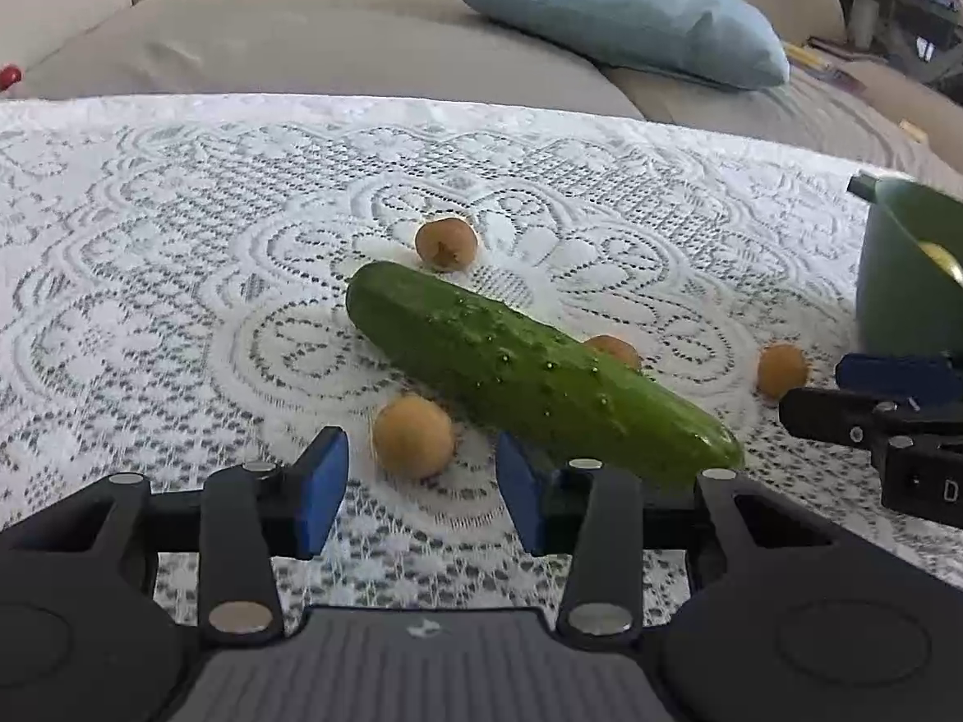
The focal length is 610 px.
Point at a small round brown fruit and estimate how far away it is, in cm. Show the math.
Position in the image: (444, 244)
Opposite edges: (416, 248), (477, 241)
Size in pixels = sqrt((477 - 416)**2 + (248 - 241)**2) = 61 px
Real size ~ 2.9 cm
Depth = focal length * real size / size in pixels = 610 * 2.9 / 61 = 29.0 cm
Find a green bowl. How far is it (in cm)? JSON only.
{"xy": [914, 310], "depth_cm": 20.8}
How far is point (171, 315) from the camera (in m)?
0.243
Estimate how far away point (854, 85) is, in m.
0.966
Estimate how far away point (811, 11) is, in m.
1.222
